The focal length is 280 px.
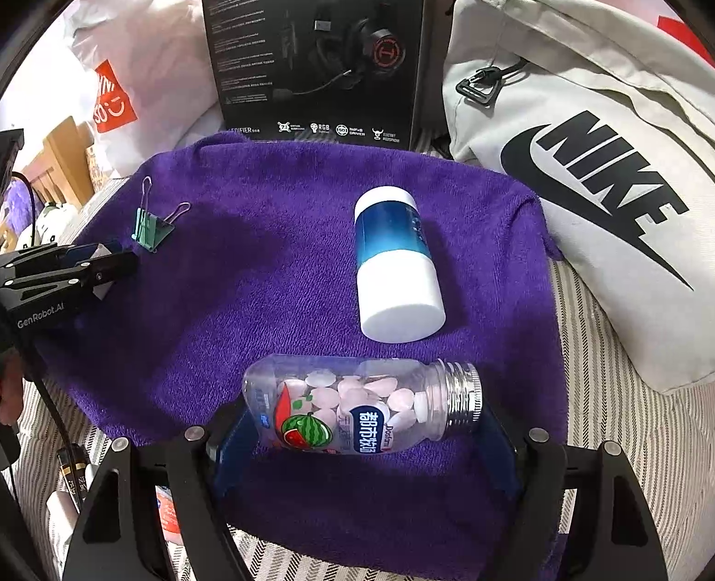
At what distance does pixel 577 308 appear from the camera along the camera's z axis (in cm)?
14.1

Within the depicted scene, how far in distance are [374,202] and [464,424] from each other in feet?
0.352

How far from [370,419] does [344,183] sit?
15.1 cm

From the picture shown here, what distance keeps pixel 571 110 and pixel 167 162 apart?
31.4cm

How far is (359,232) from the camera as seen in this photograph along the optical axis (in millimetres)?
135

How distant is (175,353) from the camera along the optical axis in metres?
0.126

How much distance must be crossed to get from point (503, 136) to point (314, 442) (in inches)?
7.99

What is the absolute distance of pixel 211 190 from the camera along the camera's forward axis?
20.1 centimetres

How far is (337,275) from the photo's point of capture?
150 mm

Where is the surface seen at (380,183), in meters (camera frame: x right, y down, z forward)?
(0.015, -0.070, 0.177)

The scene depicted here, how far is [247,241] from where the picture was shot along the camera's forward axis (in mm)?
168

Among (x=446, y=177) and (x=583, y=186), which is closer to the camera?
(x=583, y=186)

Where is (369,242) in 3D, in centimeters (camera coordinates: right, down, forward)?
(0.5, -2.1, 12.4)

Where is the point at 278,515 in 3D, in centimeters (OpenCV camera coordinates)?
(-3.2, 8.8, 8.2)

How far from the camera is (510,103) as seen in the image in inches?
5.50

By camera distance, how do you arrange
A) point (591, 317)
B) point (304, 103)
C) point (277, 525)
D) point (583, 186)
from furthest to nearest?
1. point (304, 103)
2. point (591, 317)
3. point (583, 186)
4. point (277, 525)

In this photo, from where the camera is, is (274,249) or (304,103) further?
(304,103)

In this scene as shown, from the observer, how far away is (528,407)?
8.6cm

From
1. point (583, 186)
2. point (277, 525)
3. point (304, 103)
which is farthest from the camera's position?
point (304, 103)

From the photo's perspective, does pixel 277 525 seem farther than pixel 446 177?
No

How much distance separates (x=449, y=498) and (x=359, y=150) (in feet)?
0.654

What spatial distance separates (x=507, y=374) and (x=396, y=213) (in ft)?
0.292

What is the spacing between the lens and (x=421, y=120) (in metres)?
0.231
